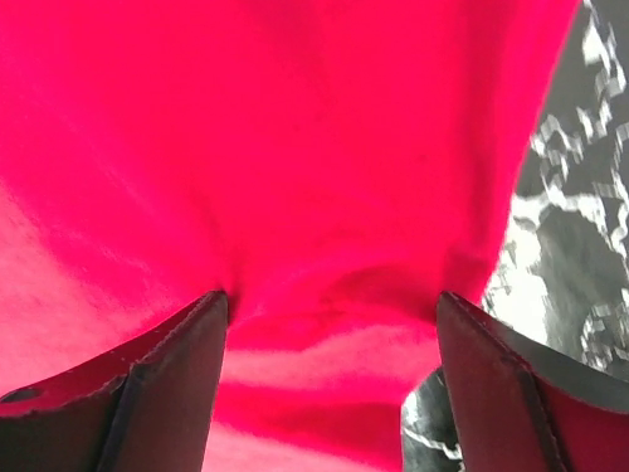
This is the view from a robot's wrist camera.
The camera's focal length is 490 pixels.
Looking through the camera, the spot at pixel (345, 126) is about 5 in away.
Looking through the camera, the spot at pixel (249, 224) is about 6 in away.
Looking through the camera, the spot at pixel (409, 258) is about 6 in away.
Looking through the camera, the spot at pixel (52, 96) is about 5 in away.
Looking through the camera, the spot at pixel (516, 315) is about 7 in away.
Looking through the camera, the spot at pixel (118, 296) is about 6 in away.
